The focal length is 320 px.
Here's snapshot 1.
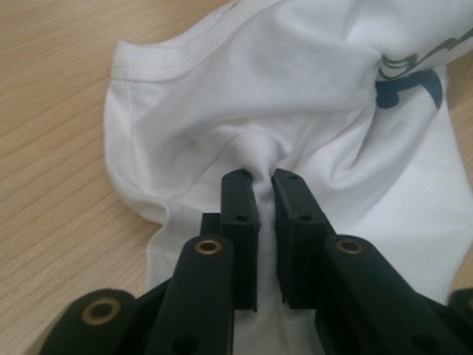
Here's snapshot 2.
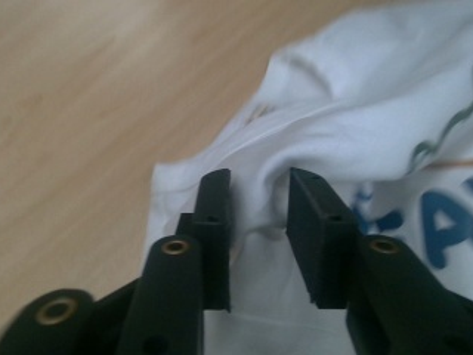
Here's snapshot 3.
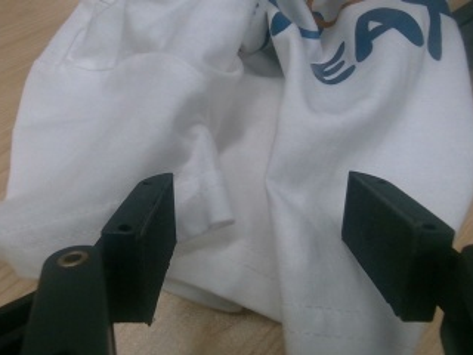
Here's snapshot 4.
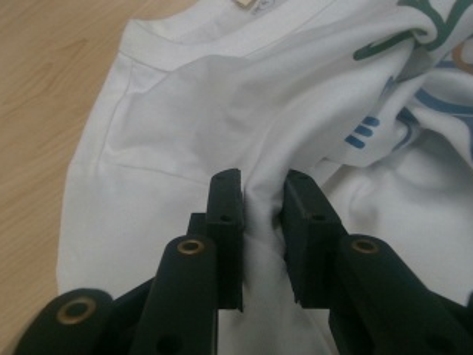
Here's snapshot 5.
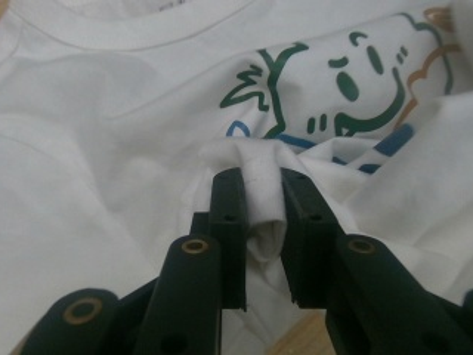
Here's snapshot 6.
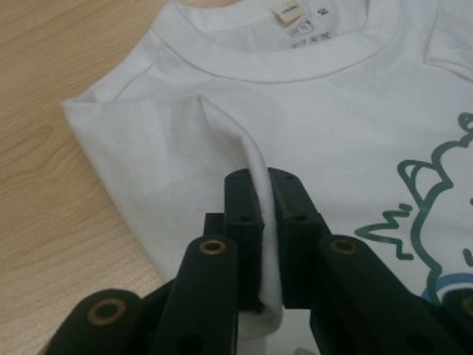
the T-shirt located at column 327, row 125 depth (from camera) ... 15.6 cm
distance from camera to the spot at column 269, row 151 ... 14.6 cm
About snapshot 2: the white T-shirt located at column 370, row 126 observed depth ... 13.9 cm
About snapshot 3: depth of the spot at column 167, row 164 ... 11.3 cm
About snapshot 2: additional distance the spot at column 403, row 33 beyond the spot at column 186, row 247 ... 11.7 cm
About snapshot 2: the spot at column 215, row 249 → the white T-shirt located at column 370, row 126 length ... 9.6 cm
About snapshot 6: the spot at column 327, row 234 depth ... 7.9 cm
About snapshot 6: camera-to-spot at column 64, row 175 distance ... 14.2 cm
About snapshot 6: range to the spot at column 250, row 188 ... 9.6 cm
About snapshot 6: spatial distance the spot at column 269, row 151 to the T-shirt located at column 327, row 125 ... 3.3 cm
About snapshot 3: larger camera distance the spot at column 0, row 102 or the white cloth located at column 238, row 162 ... the spot at column 0, row 102
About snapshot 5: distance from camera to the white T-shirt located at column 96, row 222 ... 11.7 cm
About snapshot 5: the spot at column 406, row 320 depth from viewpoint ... 5.2 cm
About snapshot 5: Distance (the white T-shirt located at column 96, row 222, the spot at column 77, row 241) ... 0.9 cm
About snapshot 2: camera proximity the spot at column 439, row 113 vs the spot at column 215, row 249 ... the spot at column 215, row 249
